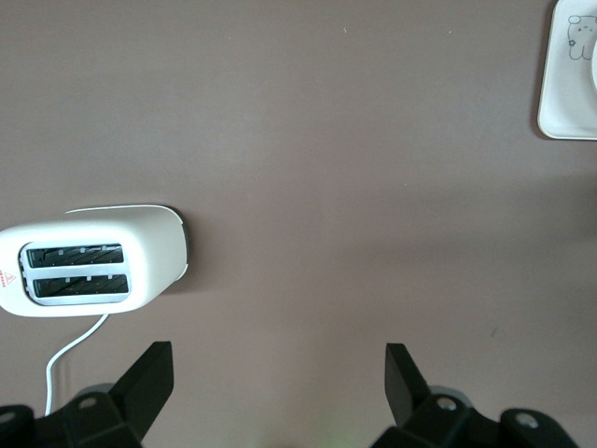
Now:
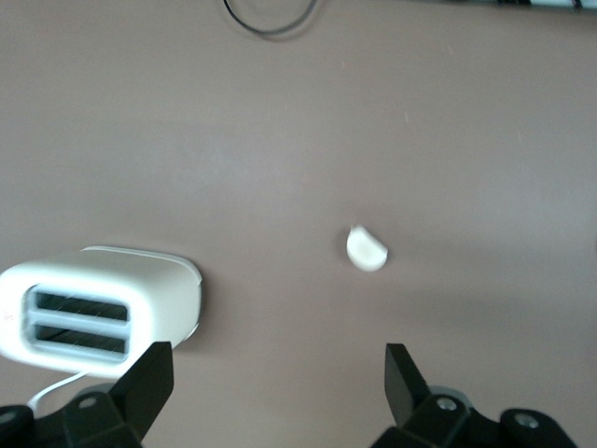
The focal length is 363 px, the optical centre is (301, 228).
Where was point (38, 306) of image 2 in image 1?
[34, 264]
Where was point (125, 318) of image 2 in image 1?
[121, 260]
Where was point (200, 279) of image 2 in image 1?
[181, 221]
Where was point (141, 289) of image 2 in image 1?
[131, 231]
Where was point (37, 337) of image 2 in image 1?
[40, 294]
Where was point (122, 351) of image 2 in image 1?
[124, 291]
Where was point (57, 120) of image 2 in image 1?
[2, 90]
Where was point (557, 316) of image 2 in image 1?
[503, 197]
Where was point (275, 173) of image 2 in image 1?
[234, 108]
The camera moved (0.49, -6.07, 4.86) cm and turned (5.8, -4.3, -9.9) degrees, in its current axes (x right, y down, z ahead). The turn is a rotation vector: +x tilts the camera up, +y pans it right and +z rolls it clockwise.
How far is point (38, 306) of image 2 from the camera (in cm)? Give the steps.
In image 1: (34, 264)
Lens distortion: small
Without the rotation = (34, 264) rotated by (-5.8, 4.3, 9.9) degrees = (67, 256)
Parallax in y = 256 - 306 = -50 px
Pixels from centre = 256 - 228 = 28 px
Depth = (focal length × move down - pixels from centre × move ahead) / parallax = (363 × (-6.07) - 28 × 4.86) / (-50) = (-2203.41 - 136.08) / (-50) = -2339.49 / (-50) = 46.8 cm
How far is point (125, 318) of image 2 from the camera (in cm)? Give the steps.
In image 1: (121, 260)
Lens distortion: small
Without the rotation = (121, 260) rotated by (-5.8, 4.3, 9.9) degrees = (146, 267)
Parallax in y = 267 - 318 = -51 px
Pixels from centre = 267 - 228 = 39 px
Depth = (focal length × move down - pixels from centre × move ahead) / parallax = (363 × (-6.07) - 39 × 4.86) / (-51) = (-2203.41 - 189.54) / (-51) = -2392.95 / (-51) = 46.9 cm
